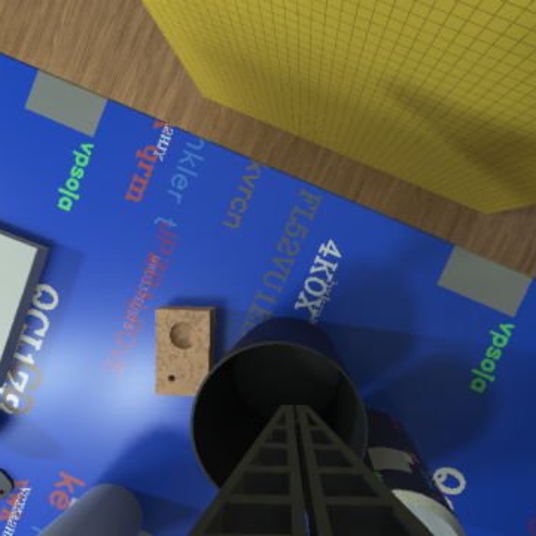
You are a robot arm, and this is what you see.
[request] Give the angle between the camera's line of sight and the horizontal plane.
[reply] 84 degrees
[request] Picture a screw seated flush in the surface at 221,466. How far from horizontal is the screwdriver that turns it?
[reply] 2 degrees
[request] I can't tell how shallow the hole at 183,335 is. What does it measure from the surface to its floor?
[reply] 5 mm
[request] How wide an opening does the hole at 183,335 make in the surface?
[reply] 22 mm
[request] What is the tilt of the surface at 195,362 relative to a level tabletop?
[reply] 0 degrees
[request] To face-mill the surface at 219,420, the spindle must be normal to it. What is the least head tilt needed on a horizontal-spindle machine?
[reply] 3 degrees
